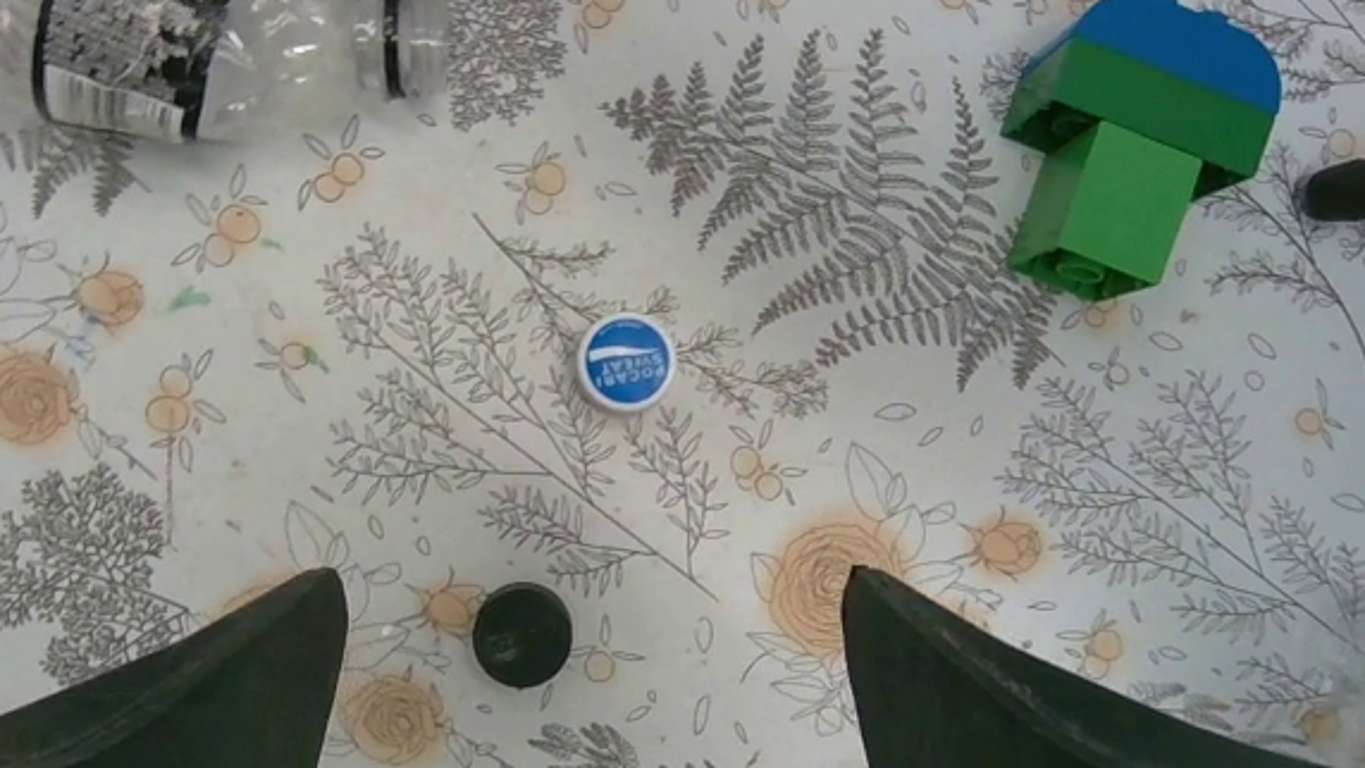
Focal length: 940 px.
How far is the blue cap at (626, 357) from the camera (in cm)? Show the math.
True size ≈ 2.8 cm
Opposite edges: (626, 313), (626, 411)
Size in the image = 411 - 313 = 98 px
Distance from the camera = focal length · true size / size in the image = 940 · 2.8 / 98 = 26.9 cm
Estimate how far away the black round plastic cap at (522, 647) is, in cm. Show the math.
True size ≈ 3.0 cm
Opposite edges: (522, 585), (522, 688)
Size in the image = 688 - 585 = 103 px
Distance from the camera = focal length · true size / size in the image = 940 · 3.0 / 103 = 27.4 cm
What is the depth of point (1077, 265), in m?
0.27
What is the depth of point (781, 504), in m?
0.29
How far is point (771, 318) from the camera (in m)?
0.29
